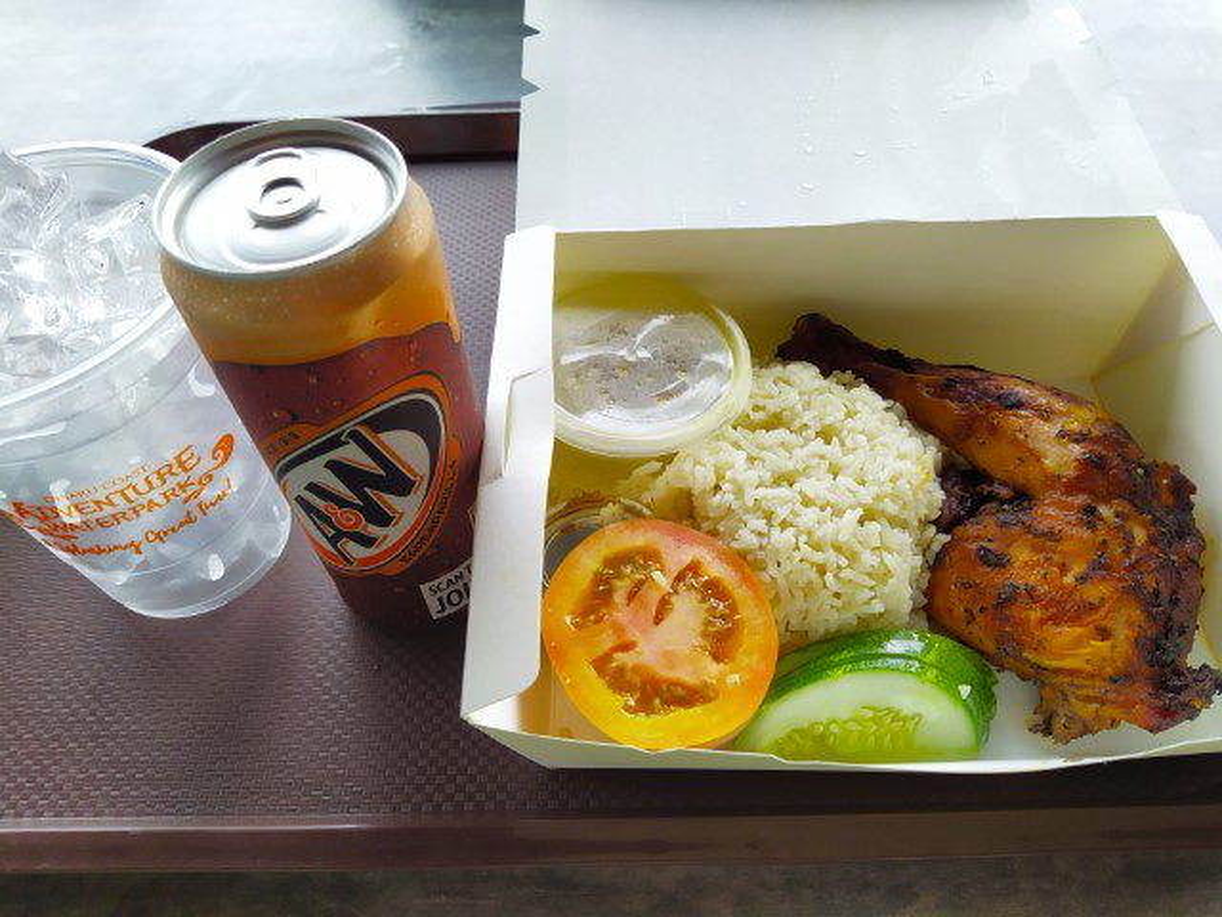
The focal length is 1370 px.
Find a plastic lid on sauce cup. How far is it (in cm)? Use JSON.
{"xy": [644, 367], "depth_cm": 38.0}
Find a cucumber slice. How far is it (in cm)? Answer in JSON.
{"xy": [877, 702], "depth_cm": 32.5}
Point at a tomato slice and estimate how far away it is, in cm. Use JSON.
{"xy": [659, 635], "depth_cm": 32.5}
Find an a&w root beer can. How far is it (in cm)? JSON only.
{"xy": [335, 348], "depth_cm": 27.2}
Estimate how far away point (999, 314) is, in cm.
40.4
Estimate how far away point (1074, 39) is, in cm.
46.3
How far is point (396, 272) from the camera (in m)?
0.270
